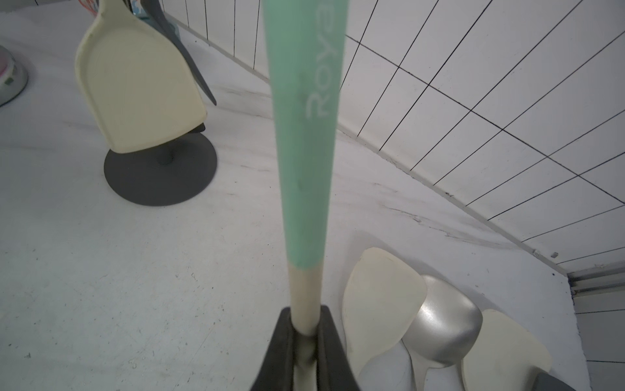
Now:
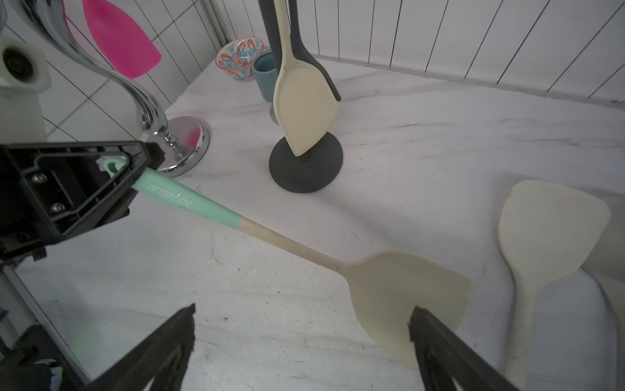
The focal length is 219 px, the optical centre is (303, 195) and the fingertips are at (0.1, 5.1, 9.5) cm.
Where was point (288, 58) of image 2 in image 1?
[112, 6]
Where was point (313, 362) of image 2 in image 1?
out of view
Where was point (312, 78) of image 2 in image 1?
[169, 55]
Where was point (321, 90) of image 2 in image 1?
[183, 78]
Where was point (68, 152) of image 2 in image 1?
out of view
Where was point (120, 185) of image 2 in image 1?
out of view
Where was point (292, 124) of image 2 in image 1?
[110, 105]
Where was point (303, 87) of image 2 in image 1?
[143, 61]
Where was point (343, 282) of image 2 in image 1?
[150, 343]
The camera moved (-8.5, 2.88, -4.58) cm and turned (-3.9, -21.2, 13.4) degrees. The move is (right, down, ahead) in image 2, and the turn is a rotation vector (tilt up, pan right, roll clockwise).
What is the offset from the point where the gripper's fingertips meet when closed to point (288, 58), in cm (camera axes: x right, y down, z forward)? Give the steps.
Same point in image 1: (112, 6)
Lens distortion: small
With the camera's turn undone = (112, 6) rotated by (3.9, 21.2, -13.4) degrees = (188, 60)
Shift in x = 188 - 288 = -100 px
Pixels from centre = 188 - 303 = -115 px
Depth = (focal length × move right - pixels from centre × move ahead) / shift = (219 × (-8.5) - (-115) × (-4.58)) / (-100) = (-1861.5 - 526.7) / (-100) = -2388.2 / (-100) = 23.9 cm
Right of the camera ≈ -1.6 cm
Down from the camera ≈ -13.9 cm
From the fingertips = (right, down, depth) - fingertips = (-1.6, -13.9, 23.9) - (0.1, 5.1, 9.5) = (-1.7, -19.0, 14.4) cm
Between the fingers? no
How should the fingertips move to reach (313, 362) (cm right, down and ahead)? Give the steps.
Same point in image 1: out of view, so can't triangulate
Depth by eye ≈ 27.3 cm
Right of the camera ≈ 1.3 cm
Down from the camera ≈ 19.5 cm
From the fingertips = (right, down, depth) - fingertips = (1.3, 19.5, 27.3) - (0.1, 5.1, 9.5) = (1.2, 14.4, 17.8) cm
Between the fingers? no
